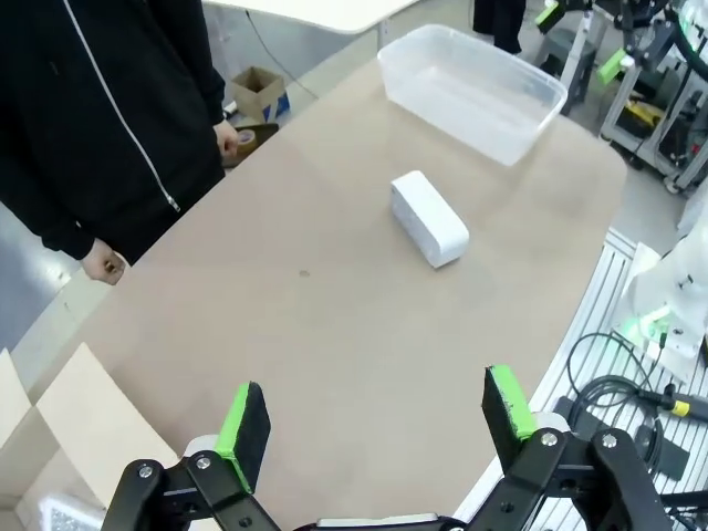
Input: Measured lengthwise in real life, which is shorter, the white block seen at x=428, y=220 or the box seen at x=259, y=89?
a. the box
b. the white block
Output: b.
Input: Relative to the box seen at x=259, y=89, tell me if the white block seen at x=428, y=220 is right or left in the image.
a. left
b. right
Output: b.
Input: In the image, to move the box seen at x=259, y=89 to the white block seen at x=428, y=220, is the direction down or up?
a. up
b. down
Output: b.
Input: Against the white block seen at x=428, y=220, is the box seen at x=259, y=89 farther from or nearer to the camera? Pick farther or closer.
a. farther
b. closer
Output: a.
